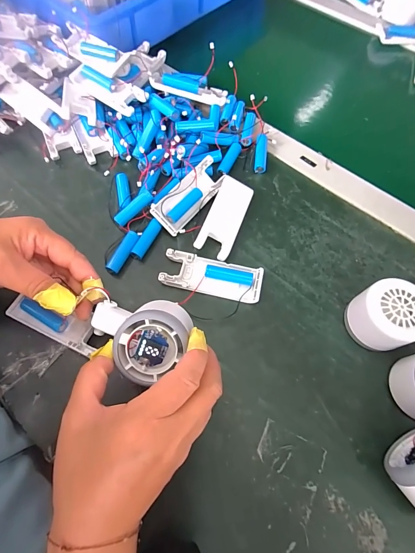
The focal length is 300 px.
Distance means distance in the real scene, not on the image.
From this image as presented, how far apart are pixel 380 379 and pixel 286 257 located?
15.3 cm

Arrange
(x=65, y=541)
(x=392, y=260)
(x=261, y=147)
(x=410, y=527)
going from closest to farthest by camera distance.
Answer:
1. (x=65, y=541)
2. (x=410, y=527)
3. (x=392, y=260)
4. (x=261, y=147)

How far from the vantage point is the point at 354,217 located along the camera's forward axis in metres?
0.364

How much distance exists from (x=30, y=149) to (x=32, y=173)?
4.5 centimetres

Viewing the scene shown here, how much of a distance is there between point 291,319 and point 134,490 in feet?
0.669

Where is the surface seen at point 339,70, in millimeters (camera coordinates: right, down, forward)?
(289, -450, 663)

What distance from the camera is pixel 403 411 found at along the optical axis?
0.275 meters

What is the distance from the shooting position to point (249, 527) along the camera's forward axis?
0.240m

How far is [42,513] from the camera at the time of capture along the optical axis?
221 millimetres

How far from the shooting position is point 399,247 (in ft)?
1.144

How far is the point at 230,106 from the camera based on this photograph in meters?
0.414

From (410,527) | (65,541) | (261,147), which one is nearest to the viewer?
(65,541)

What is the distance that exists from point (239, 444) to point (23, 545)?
0.538 ft

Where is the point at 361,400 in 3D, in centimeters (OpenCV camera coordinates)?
(14.4, 11.5, 28.2)

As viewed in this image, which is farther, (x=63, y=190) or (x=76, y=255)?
(x=63, y=190)

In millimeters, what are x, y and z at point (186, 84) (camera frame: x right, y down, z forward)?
(-29, -261, 411)

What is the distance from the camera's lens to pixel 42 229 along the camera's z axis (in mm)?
252

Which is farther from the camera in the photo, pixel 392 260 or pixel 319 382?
pixel 392 260

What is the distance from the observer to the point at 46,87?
40.3cm

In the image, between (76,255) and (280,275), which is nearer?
(76,255)

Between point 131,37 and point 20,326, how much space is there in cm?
42.5

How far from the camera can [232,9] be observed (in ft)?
1.792

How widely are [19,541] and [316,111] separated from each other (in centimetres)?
90.8
